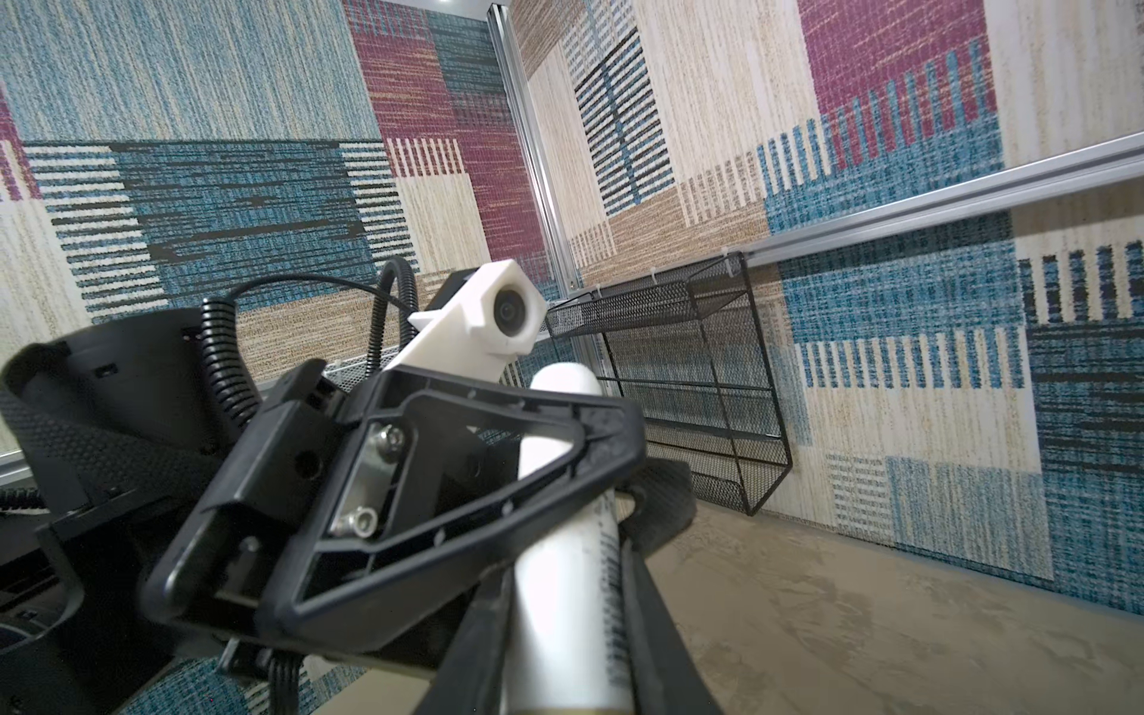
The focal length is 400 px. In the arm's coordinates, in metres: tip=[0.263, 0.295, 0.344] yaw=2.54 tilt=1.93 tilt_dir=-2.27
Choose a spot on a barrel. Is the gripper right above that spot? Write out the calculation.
Barrel: pixel (560, 588)
Going straight down, the gripper lands at: (561, 583)
Gap right in the picture ≈ 0.002 m
Gap up in the picture ≈ -0.017 m
Picture right, in the arm's axes = (cos(yaw), sin(yaw)) = (cos(2.54), sin(2.54)) = (-0.824, 0.566)
Picture up, in the arm's axes = (-sin(yaw), cos(yaw)) = (-0.566, -0.824)
Move = gap right × picture right + gap up × picture up = 0.002 × (-0.824, 0.566) + (-0.017) × (-0.566, -0.824) = (0.008, 0.015) m
Target = tip + move = (0.263, 0.295) + (0.008, 0.015) = (0.271, 0.310) m
Length of the move = √(0.008² + 0.015²) = 0.017 m
Lined up (within 0.02 m)? 0.017 < 0.02, so yes
